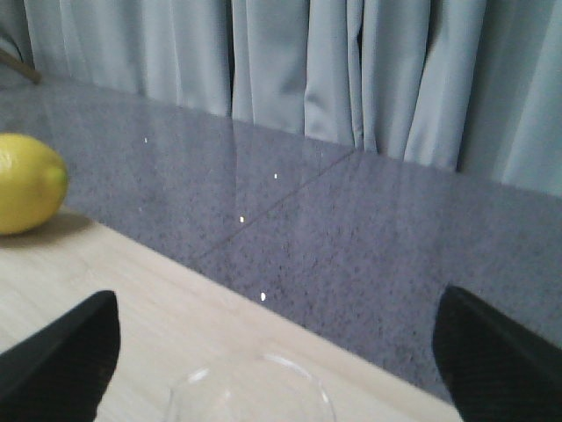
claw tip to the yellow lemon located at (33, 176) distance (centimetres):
23.3
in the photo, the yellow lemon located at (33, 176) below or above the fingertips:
above
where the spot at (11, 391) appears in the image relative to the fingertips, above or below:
below
